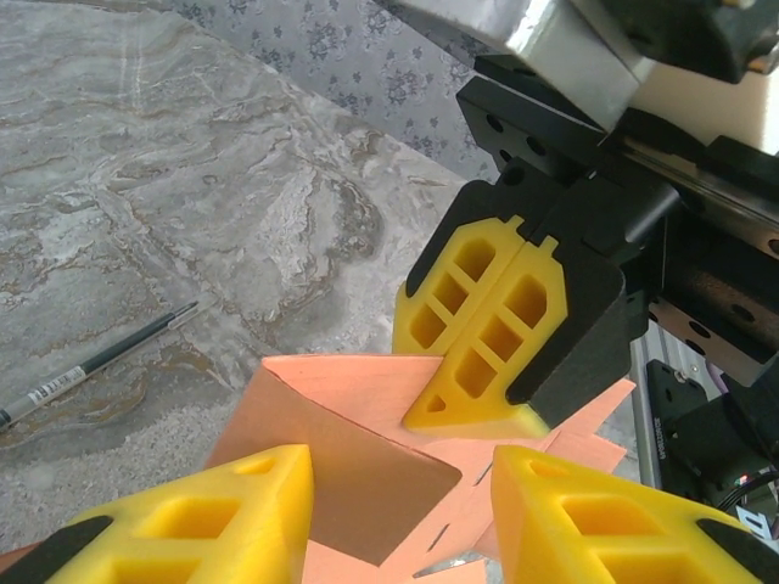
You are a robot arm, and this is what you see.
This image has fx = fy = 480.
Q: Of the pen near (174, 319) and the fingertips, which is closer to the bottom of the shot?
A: the fingertips
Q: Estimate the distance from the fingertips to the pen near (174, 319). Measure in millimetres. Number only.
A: 255
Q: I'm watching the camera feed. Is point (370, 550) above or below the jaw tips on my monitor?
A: below
